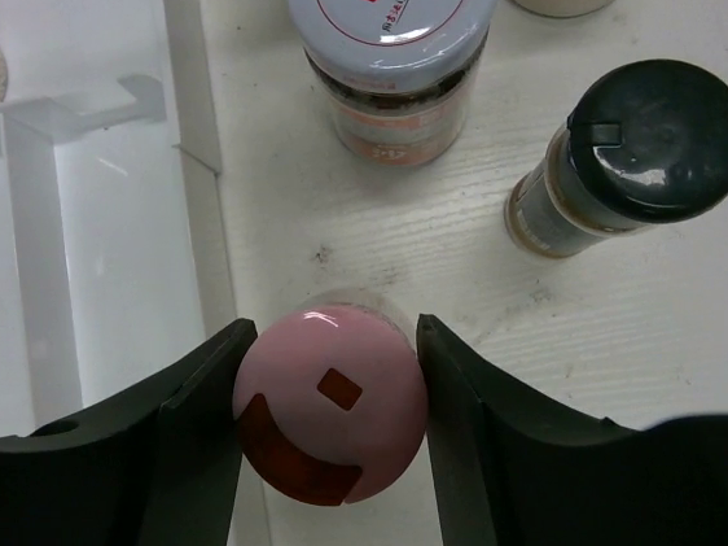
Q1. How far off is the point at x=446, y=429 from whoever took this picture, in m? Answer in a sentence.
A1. Seen from the camera, the point at x=446, y=429 lies at a depth of 0.110 m.

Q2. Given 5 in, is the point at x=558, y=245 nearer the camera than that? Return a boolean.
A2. False

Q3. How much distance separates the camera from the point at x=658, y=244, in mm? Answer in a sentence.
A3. The point at x=658, y=244 sits 218 mm from the camera.

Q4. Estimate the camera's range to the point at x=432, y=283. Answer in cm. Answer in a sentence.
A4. From where the picture was taken, the point at x=432, y=283 is about 22.6 cm away.

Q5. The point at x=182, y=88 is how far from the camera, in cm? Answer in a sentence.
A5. The depth of the point at x=182, y=88 is 20.7 cm.

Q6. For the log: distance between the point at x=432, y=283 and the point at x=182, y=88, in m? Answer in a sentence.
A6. From the point at x=432, y=283 to the point at x=182, y=88 it is 0.134 m.

